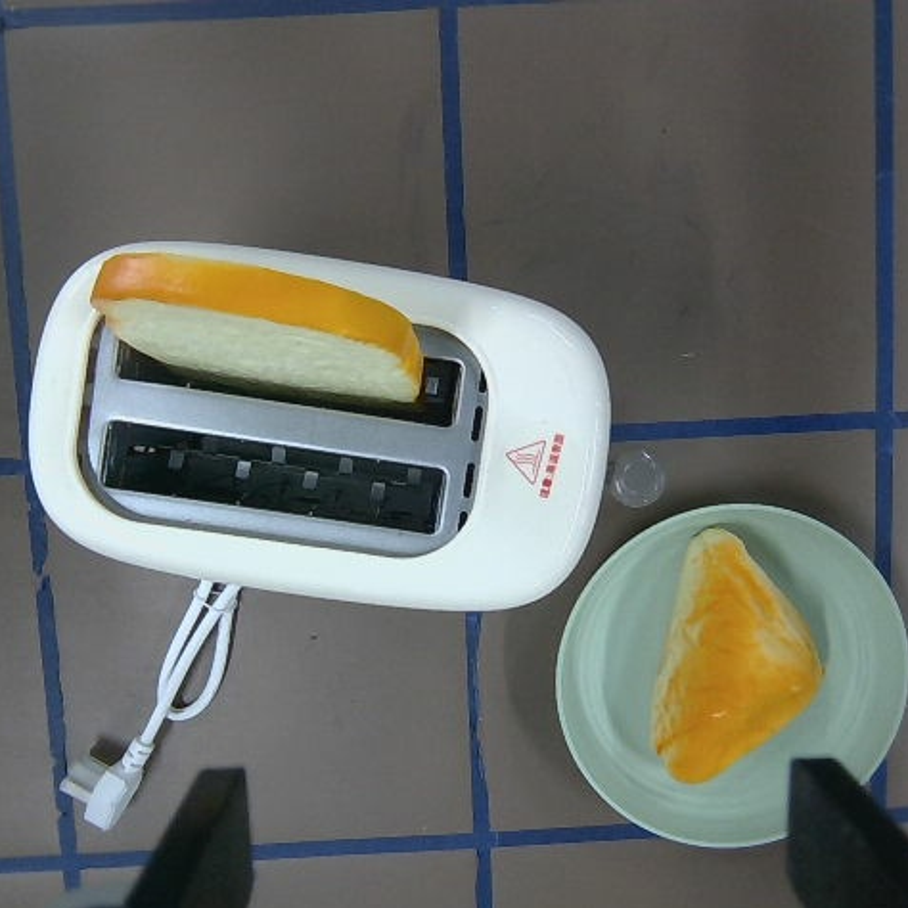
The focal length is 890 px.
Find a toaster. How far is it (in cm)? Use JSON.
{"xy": [453, 499], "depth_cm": 34.2}
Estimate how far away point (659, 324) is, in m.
0.497
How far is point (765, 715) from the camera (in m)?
0.479
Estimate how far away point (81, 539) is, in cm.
33.8
